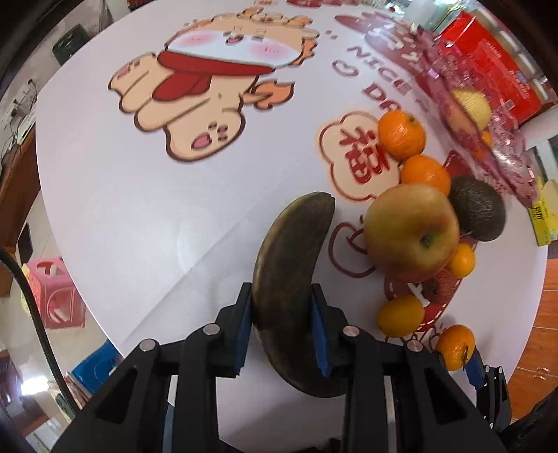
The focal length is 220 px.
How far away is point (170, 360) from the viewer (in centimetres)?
6.2

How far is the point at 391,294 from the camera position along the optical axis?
14.7 centimetres

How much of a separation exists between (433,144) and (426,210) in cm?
14.5

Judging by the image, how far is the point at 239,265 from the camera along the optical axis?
0.455 ft

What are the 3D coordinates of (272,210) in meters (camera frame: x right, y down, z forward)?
(-0.004, -0.018, 0.145)

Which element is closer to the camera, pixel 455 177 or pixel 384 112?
pixel 455 177

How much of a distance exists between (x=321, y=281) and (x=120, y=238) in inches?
6.03

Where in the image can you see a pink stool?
[52,292]

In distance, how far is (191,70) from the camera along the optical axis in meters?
0.15

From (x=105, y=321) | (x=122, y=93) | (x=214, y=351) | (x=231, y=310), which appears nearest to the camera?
(x=214, y=351)

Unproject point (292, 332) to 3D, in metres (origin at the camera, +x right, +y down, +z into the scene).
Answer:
(0.007, 0.048, 0.100)

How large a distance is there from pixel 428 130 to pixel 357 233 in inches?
6.42

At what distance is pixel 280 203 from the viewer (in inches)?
5.75

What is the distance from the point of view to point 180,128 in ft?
0.47

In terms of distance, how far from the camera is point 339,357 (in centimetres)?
6.5

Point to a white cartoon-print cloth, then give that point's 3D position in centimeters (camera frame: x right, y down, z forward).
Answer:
(139, 194), at (-10.5, -3.2, 13.6)

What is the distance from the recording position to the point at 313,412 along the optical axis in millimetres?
130

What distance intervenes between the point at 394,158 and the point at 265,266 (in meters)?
0.15

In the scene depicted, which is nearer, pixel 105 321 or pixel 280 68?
pixel 105 321
